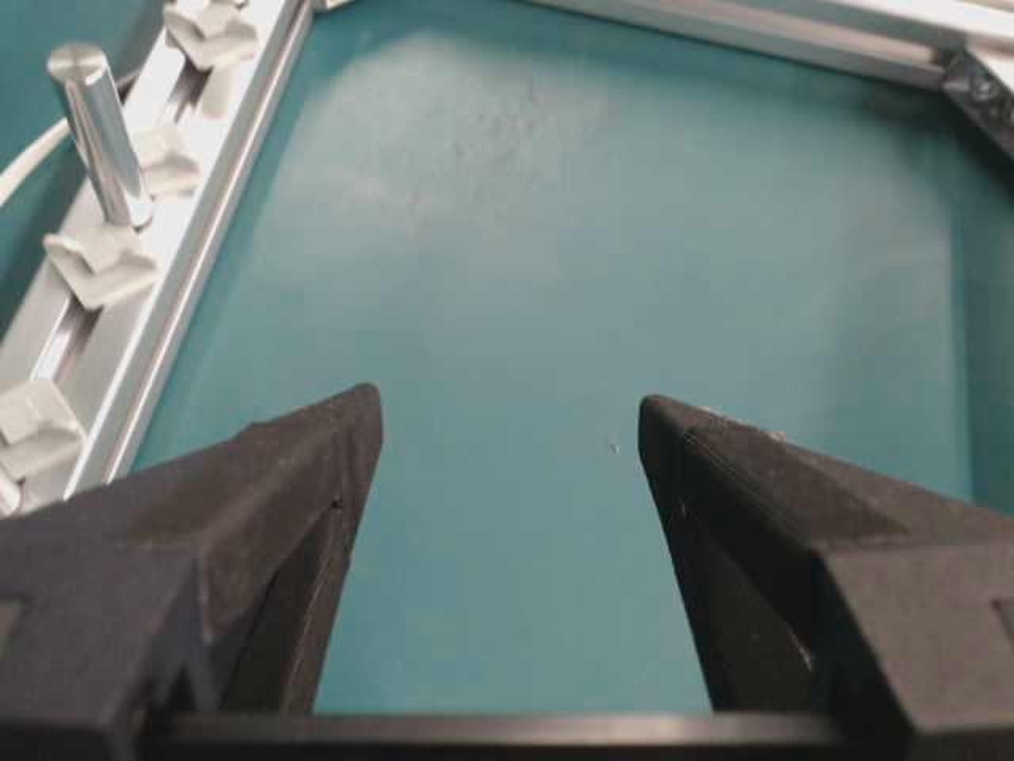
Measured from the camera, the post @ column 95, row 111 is 21 centimeters away.
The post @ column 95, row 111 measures 1 centimeter across.
